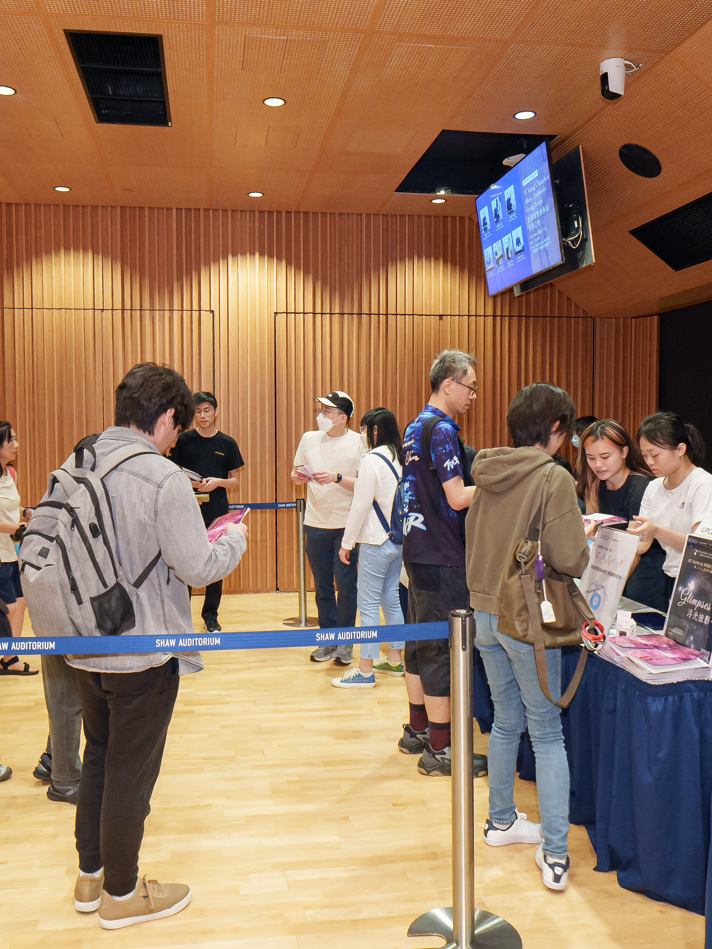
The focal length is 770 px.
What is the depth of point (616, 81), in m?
4.61
